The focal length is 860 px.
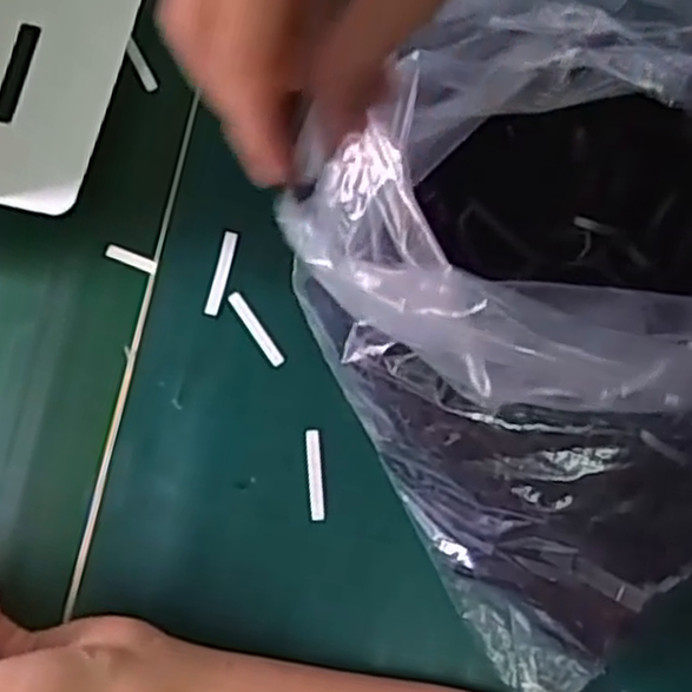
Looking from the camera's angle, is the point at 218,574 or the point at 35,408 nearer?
the point at 218,574

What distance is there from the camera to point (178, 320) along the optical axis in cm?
46.7

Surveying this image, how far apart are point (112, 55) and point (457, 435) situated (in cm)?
27.7

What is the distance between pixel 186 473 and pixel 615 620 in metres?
0.223

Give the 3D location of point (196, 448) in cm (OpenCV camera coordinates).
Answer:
(-7.6, 5.3, 44.6)

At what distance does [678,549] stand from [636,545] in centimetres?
1.9

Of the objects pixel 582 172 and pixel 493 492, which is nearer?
pixel 493 492

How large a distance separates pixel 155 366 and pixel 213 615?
13.3 cm

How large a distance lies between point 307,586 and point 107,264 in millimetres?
206

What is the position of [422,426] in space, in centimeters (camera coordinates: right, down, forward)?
(3.3, 3.4, 36.5)

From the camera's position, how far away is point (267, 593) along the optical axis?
1.396 ft

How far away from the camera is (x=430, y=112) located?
389 mm

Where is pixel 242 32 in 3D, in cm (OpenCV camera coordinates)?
(-2.8, -8.5, 24.9)

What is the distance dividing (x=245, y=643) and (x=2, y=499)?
155 mm

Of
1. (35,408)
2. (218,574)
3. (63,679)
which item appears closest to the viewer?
(63,679)

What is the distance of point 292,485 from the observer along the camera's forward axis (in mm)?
435

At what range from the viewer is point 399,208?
1.125 ft

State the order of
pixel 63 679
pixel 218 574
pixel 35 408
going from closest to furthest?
pixel 63 679 < pixel 218 574 < pixel 35 408

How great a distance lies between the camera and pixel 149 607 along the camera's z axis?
0.429m

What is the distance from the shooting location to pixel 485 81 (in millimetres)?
388

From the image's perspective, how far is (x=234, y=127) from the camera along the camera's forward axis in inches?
10.61

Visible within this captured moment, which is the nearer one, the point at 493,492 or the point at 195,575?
the point at 493,492

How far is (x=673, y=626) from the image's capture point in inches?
14.79
